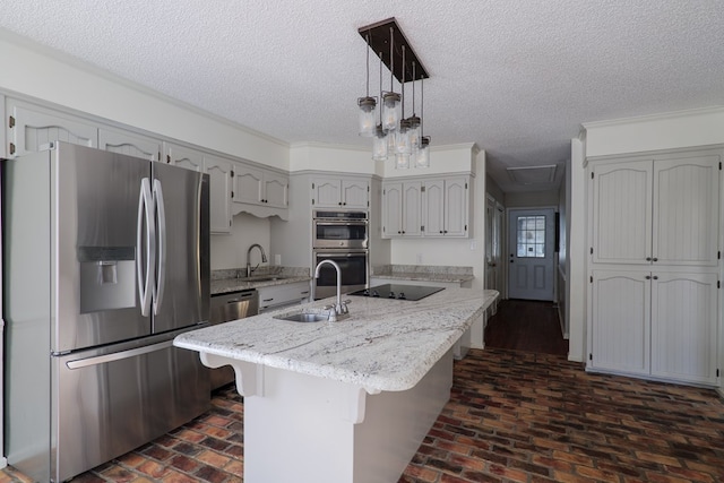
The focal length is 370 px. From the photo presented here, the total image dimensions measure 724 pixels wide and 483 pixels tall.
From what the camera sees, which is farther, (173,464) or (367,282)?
(367,282)

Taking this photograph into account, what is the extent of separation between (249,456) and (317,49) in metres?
2.19

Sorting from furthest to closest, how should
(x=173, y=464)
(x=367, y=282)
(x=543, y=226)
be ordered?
1. (x=543, y=226)
2. (x=367, y=282)
3. (x=173, y=464)

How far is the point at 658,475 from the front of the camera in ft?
6.41

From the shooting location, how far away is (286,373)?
1.56 m

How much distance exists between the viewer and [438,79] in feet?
8.35

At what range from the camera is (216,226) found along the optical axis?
3.32 m

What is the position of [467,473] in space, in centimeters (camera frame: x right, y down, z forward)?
(57, 125, 198)

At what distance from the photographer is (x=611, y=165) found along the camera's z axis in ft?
11.3

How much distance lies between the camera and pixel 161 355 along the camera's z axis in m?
2.29

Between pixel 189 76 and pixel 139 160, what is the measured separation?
0.75 meters

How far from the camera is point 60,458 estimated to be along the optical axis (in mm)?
1850

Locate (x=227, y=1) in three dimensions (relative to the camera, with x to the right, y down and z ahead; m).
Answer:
(-0.63, -1.13, 1.73)

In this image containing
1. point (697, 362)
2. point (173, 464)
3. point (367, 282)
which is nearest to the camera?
point (173, 464)

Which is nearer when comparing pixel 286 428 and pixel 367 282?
pixel 286 428

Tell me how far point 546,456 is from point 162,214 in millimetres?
2687

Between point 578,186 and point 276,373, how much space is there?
3.69 metres

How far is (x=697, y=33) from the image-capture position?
197cm

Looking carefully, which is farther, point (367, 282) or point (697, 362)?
point (367, 282)

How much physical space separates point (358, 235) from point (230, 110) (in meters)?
1.95

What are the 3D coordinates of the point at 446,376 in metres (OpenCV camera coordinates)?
(0.64, 1.01, 2.77)

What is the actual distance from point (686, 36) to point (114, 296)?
3454 mm

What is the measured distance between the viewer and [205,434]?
2373 millimetres
